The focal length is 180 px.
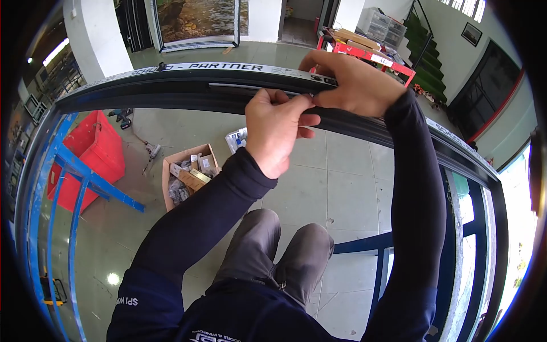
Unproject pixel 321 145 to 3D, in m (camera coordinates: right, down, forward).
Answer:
(0.345, -0.202, 1.261)

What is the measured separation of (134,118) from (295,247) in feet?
5.768

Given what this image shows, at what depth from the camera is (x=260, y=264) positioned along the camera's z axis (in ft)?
1.752

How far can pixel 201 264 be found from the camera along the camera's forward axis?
2.641ft

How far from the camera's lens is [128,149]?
3.546 feet

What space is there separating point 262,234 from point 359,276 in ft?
2.288

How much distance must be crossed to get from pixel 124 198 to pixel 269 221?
818mm

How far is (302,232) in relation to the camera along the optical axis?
0.651m

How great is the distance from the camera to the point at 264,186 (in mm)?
202

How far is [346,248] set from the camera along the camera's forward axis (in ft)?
2.002

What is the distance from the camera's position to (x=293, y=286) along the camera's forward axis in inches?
19.44

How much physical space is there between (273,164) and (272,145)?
0.072ft

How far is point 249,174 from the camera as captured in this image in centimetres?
18.7

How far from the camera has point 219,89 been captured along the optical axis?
0.846 ft

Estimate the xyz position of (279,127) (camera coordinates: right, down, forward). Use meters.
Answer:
(0.006, -0.050, 0.191)

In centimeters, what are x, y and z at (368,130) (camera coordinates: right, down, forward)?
(16.5, -7.3, 27.1)
